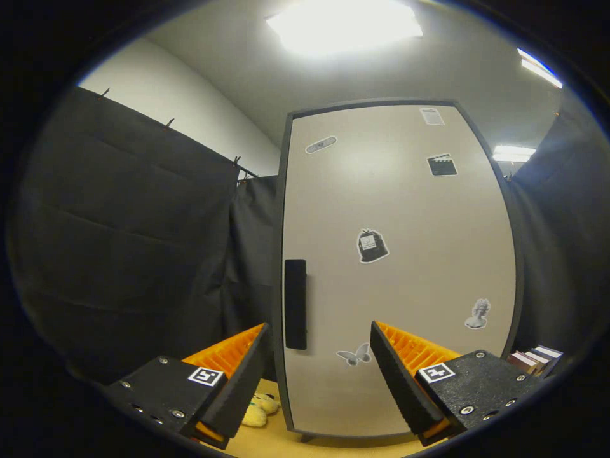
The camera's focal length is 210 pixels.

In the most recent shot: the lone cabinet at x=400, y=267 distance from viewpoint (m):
0.25
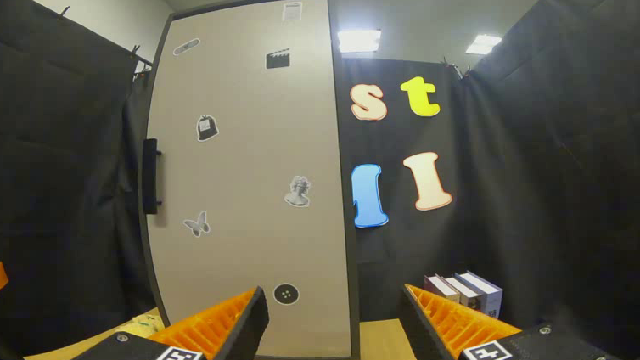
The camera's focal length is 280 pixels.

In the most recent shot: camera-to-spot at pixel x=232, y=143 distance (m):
0.45
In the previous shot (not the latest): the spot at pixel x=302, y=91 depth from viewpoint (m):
2.15
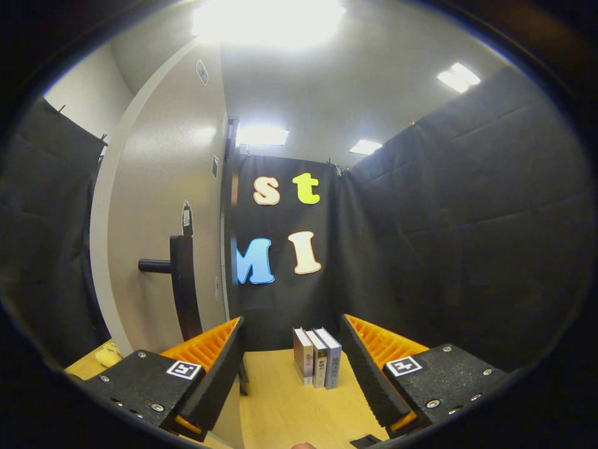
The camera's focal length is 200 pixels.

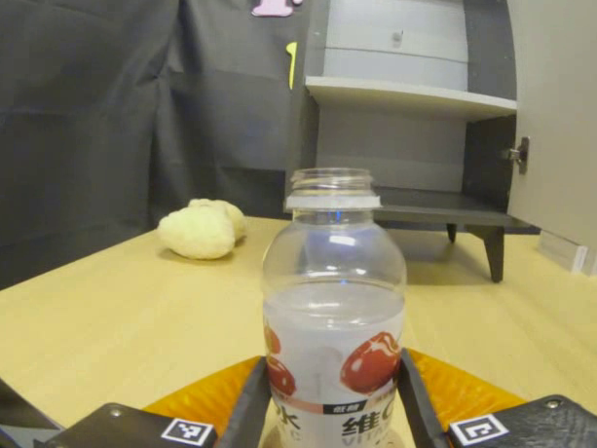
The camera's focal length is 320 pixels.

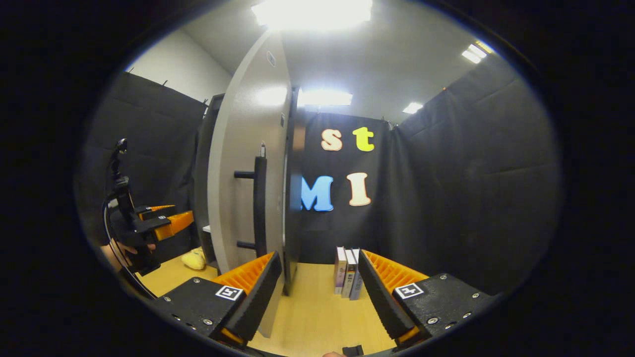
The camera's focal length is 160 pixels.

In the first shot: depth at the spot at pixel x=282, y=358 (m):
0.26
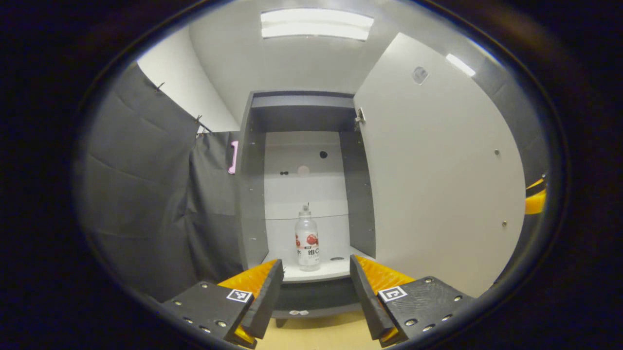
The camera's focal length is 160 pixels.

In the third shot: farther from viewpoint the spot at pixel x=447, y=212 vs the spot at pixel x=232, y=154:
spot at pixel x=447, y=212
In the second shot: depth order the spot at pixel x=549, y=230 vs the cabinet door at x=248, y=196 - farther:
spot at pixel x=549, y=230
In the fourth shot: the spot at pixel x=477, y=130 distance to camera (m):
0.59
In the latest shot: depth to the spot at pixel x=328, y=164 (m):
0.74
